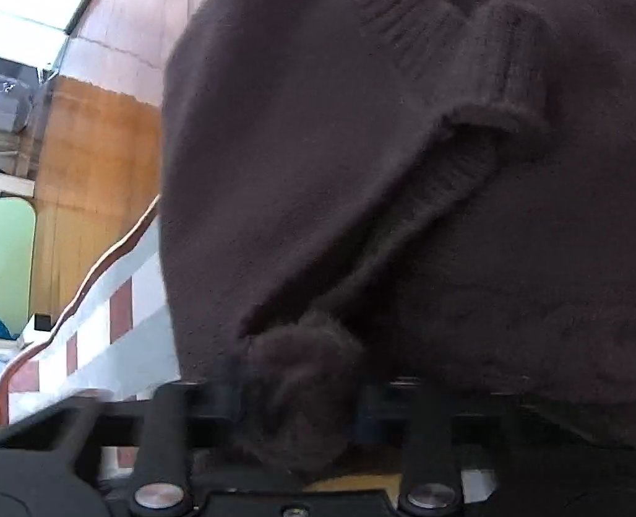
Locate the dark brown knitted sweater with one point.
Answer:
(518, 139)

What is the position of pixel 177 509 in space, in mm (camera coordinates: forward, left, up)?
(52, 18, -34)

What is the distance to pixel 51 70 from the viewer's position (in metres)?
1.473

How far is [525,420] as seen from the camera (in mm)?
78

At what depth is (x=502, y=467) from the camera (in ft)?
0.206

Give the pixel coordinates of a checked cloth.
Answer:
[104,325]

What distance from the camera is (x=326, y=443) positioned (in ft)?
0.314

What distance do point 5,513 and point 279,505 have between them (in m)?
0.038

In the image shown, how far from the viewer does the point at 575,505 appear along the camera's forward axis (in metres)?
0.050

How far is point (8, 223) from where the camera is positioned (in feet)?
3.240

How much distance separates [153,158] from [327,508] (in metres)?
0.534

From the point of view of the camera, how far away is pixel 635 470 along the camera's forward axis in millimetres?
55

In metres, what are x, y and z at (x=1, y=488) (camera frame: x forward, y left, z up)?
(0.048, 0.045, -0.034)

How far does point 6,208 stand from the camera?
1.001 m
